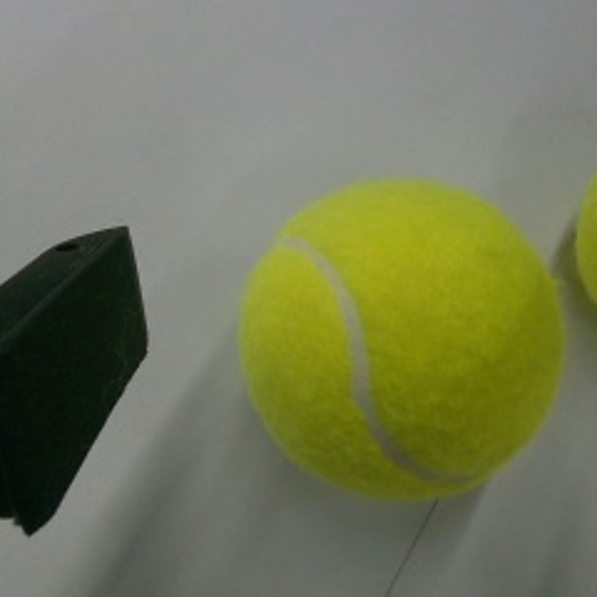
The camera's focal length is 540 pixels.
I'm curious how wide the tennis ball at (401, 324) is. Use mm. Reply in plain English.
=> The tennis ball at (401, 324) has a width of 60 mm.
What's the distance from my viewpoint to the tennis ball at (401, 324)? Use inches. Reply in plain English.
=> In this image, the depth of the tennis ball at (401, 324) is roughly 3.4 in.
